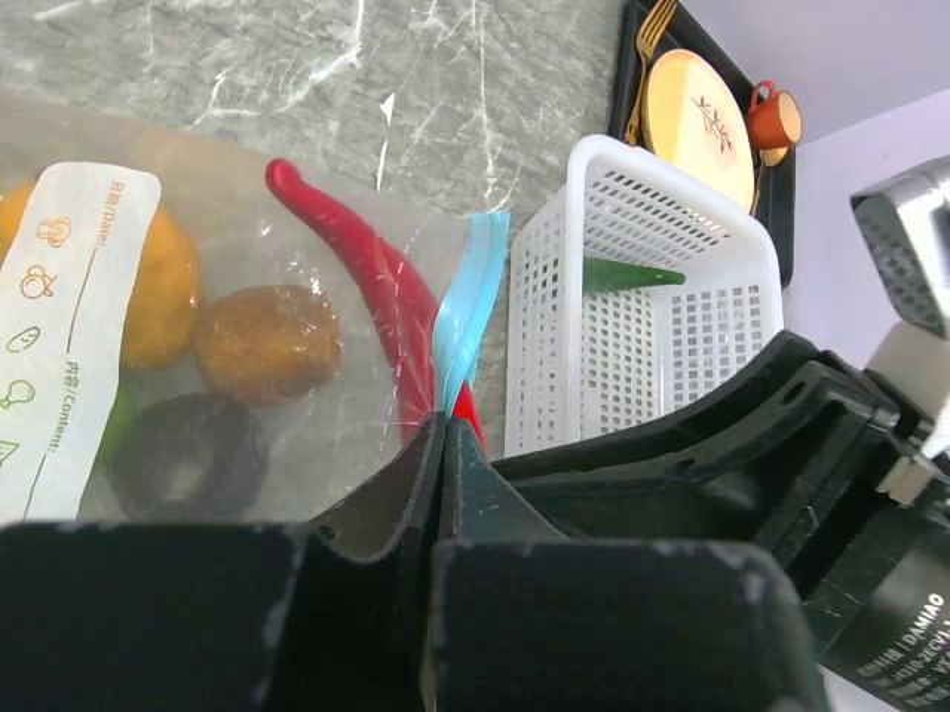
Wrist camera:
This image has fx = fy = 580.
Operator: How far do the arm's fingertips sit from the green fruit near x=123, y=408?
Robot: 16.8cm
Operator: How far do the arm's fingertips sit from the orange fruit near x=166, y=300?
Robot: 16.9cm
